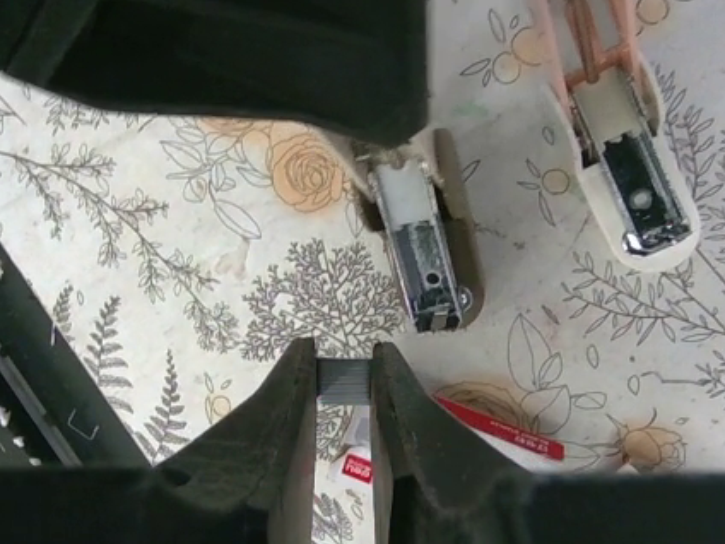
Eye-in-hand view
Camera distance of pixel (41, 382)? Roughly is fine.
About 10 in
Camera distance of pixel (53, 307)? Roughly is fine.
About 10 in
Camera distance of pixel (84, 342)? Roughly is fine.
About 10 in
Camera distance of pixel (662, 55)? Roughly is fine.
About 8 in
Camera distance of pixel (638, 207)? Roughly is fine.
About 8 in
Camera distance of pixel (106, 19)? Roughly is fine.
About 4 in
